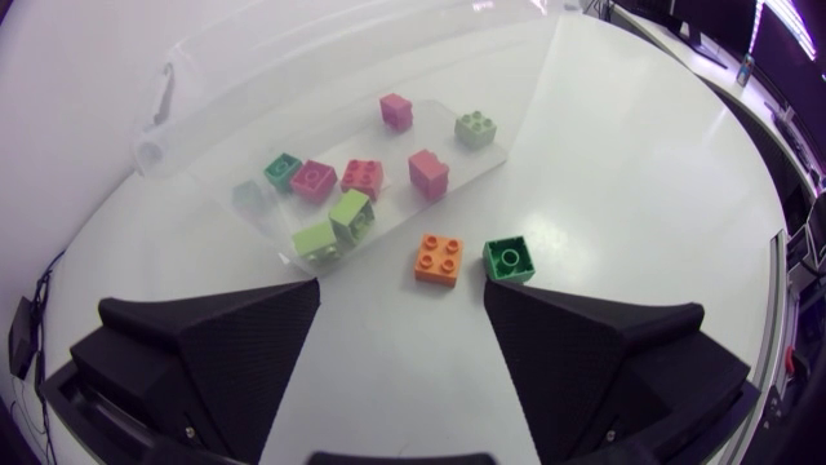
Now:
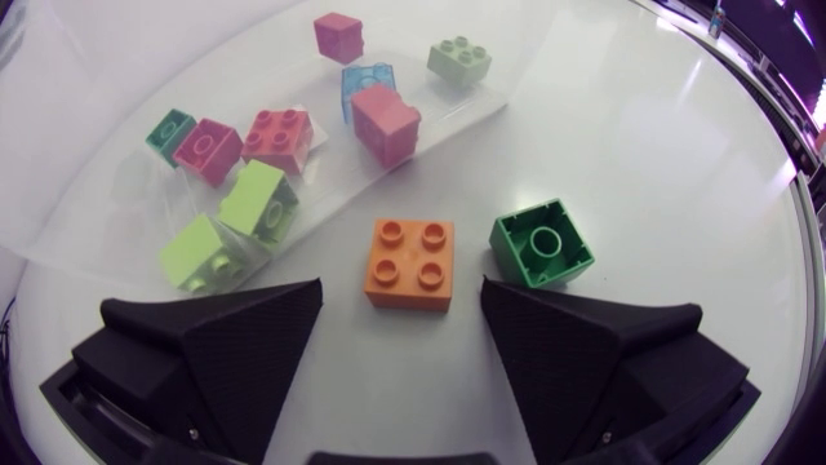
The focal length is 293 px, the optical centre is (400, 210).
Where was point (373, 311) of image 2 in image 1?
[414, 281]
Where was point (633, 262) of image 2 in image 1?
[571, 278]
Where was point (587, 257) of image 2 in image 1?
[531, 268]
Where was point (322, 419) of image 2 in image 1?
[378, 339]
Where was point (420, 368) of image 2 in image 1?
[436, 315]
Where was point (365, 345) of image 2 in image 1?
[408, 300]
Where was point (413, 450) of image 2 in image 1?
[426, 360]
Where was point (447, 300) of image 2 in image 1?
[454, 279]
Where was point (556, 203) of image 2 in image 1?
[521, 237]
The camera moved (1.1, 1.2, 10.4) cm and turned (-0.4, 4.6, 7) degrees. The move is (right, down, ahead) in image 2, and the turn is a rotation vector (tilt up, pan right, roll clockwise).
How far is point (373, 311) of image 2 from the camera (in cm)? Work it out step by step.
Same point in image 1: (414, 281)
Lens distortion: small
Corrected for the turn = (414, 281) rotated by (0.4, -4.6, -7) degrees = (399, 278)
Shift in y = 278 - 311 = -33 px
Pixels from centre = 278 - 210 = 68 px
Depth = (focal length * move down - pixels from centre * move ahead) / shift = (293 * 1.2 - 68 * 10.4) / (-33) = (351.6 - 707.2) / (-33) = -355.6 / (-33) = 10.8 cm
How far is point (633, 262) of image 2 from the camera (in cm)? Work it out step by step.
Same point in image 1: (571, 278)
Lens distortion: too large to triangulate
Estimated depth: about 11.1 cm
